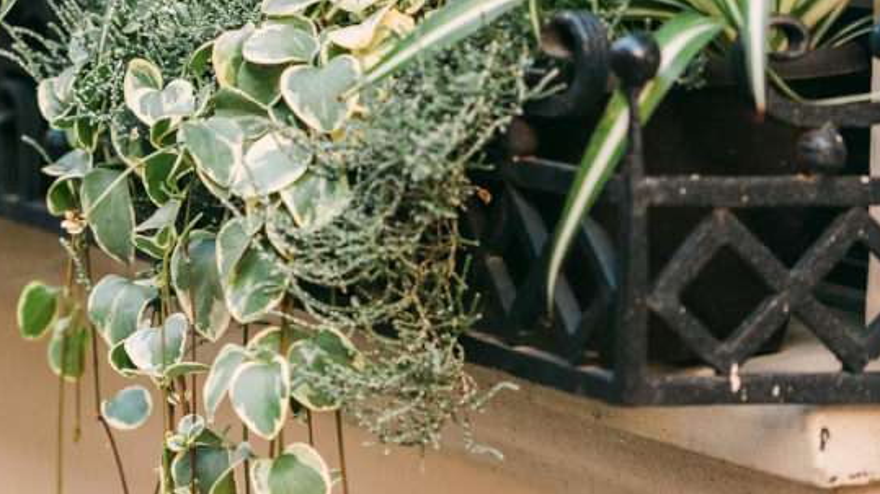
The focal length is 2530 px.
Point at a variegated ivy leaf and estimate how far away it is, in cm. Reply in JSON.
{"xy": [200, 282], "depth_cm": 123.5}
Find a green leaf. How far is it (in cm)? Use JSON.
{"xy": [617, 131], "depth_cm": 111.1}
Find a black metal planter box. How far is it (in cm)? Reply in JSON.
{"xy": [617, 243], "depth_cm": 112.9}
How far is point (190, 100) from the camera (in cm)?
122.5
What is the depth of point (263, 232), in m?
1.201
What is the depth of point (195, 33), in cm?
126.3
